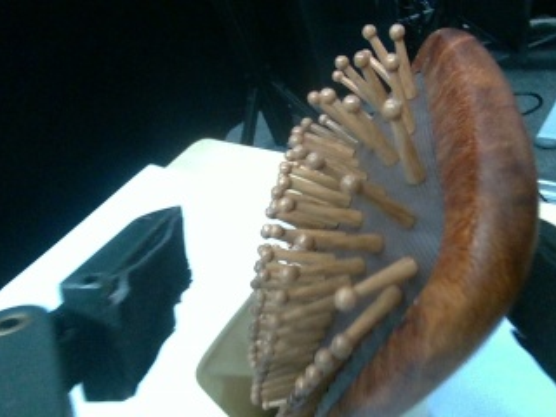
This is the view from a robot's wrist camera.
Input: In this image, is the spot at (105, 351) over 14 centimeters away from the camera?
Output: no
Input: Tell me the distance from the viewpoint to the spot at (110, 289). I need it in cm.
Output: 6.7 centimeters
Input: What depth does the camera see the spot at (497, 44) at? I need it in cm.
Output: 145.2 centimeters
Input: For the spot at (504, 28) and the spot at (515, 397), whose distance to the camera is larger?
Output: the spot at (504, 28)
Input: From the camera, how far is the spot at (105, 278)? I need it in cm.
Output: 6.8 centimeters
